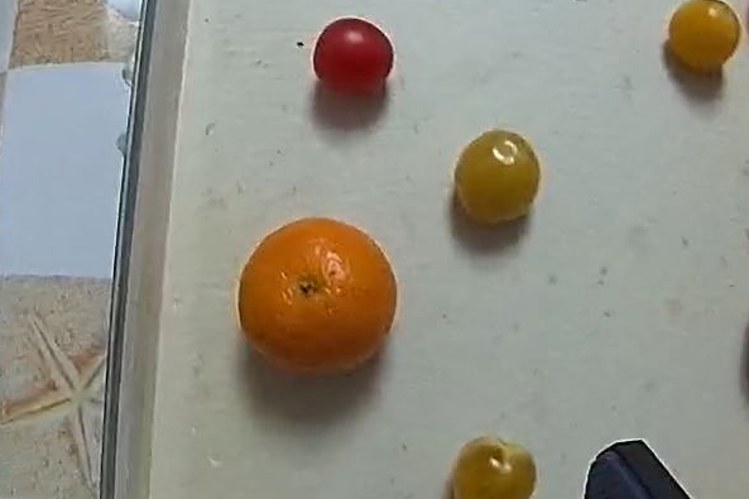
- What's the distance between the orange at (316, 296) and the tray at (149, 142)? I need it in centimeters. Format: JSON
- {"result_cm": 6.2}
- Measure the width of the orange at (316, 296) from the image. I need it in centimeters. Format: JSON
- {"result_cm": 3.9}
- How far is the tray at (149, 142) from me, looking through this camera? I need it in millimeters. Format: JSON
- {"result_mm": 204}
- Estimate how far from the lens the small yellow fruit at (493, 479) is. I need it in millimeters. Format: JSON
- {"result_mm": 178}
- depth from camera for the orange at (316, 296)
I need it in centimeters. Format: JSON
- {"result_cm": 17.9}
